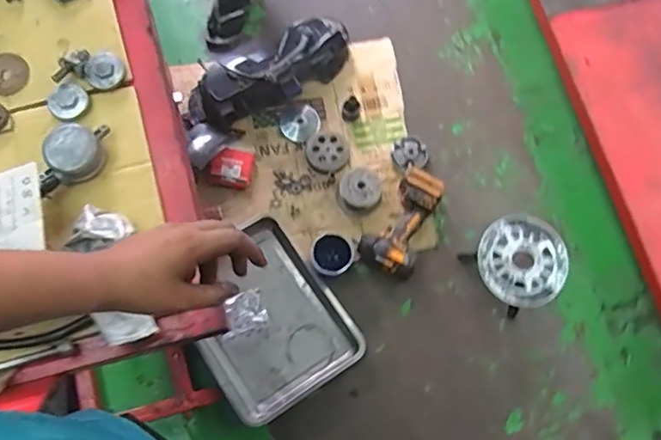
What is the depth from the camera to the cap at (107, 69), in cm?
78.0
